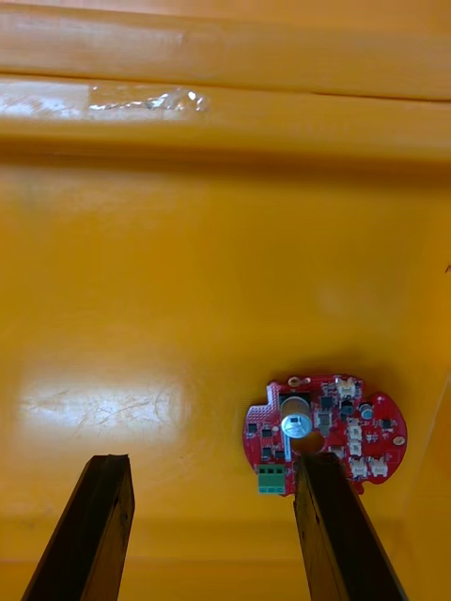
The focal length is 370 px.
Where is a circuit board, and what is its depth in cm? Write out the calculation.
Location: (327, 434)
Opposite edges: (242, 436), (406, 432)
Apparent size = √((406 - 242)² + (436 - 432)²) = 164 px
Real size ≈ 9.0 cm
Distance = focal length × real size / apparent size = 370 × 9.0 / 164 = 20.3 cm
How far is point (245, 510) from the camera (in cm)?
23.9
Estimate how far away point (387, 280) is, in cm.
18.8
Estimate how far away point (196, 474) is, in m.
0.23
